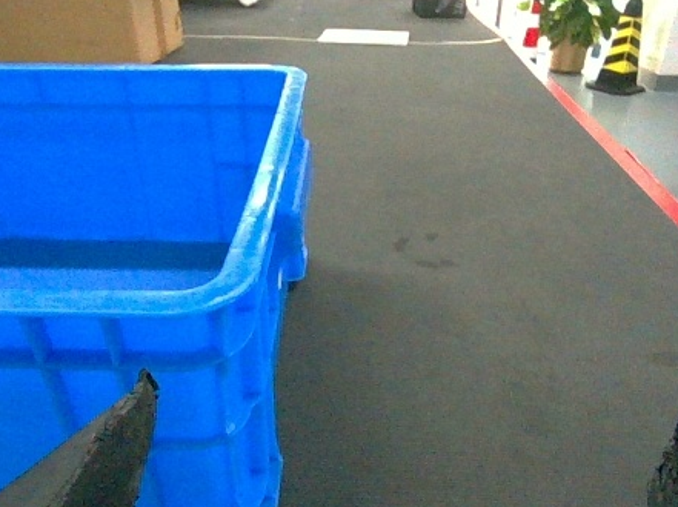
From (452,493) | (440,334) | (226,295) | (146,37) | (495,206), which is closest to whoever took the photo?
(226,295)

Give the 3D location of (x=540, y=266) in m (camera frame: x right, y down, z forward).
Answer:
(0.187, 0.012, 0.572)

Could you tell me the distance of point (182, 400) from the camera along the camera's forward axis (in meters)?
0.24

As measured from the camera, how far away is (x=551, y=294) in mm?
529

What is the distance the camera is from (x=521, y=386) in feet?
1.39

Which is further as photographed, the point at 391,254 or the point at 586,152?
the point at 586,152

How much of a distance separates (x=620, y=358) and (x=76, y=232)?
0.46 m

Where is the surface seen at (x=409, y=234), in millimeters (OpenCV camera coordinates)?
(72, -19, 625)

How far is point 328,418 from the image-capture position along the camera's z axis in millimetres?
392

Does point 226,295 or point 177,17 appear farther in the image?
point 177,17

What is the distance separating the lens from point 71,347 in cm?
22.8

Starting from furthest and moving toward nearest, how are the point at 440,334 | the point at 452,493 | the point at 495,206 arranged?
the point at 495,206
the point at 440,334
the point at 452,493

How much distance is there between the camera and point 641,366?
44.6 cm

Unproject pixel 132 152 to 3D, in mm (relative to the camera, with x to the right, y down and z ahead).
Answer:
(-170, -83, 510)

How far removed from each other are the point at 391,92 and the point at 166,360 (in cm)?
91.0

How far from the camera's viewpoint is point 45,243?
1.806ft

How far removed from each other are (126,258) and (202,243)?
0.07m

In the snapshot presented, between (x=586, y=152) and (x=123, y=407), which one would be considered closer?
(x=123, y=407)

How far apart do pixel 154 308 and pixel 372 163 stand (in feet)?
2.00

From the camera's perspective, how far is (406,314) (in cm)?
49.8

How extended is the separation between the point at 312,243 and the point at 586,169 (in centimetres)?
40.0

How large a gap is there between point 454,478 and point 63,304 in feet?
0.80

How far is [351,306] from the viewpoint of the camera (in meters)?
0.51
